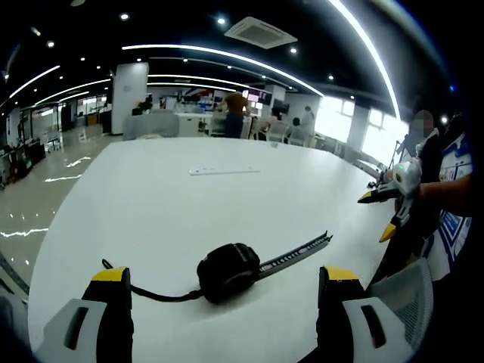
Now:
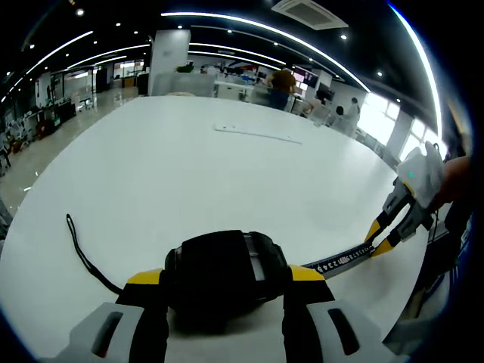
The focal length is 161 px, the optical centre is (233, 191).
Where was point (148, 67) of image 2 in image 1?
[110, 104]
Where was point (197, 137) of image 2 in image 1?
[178, 182]
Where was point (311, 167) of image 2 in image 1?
[270, 190]
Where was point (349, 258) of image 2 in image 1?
[307, 248]
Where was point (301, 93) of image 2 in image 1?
[257, 112]
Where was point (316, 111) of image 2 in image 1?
[273, 128]
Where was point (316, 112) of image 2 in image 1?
[274, 128]
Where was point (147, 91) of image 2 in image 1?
[111, 129]
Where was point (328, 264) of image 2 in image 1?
[291, 255]
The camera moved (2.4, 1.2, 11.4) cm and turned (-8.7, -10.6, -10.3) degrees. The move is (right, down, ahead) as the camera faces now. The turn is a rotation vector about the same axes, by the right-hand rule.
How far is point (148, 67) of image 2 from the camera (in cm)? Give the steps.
Same point in image 1: (110, 104)
Lens distortion: too large to triangulate
Estimated depth ≈ 379.3 cm
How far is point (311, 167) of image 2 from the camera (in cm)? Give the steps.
Same point in image 1: (270, 190)
Lens distortion: too large to triangulate
Estimated depth ≈ 37.4 cm
